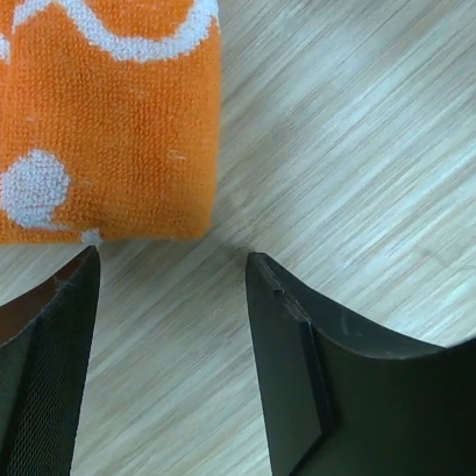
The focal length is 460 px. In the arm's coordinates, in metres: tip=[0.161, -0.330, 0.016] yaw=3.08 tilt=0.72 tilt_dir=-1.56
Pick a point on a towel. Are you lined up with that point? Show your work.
Towel: pixel (16, 89)
Where the gripper would land if lowered vertically: (178, 258)
Gap right in the image ~ -0.043 m
Gap up in the image ~ 0.053 m
Image right, in the arm's axes = (cos(yaw), sin(yaw)) = (cos(3.08), sin(3.08)) = (-0.998, 0.062)
Image up, in the arm's axes = (-sin(yaw), cos(yaw)) = (-0.062, -0.998)
Move = gap right * image right + gap up * image up = -0.043 * (-0.998, 0.062) + 0.053 * (-0.062, -0.998) = (0.040, -0.056) m
Target = tip + move = (0.161, -0.330) + (0.040, -0.056) = (0.201, -0.386) m
Distance to move = sqrt(0.040**2 + (-0.056)**2) = 0.069 m
Lined up (within 0.02 m)? 0.069 >= 0.02, so no
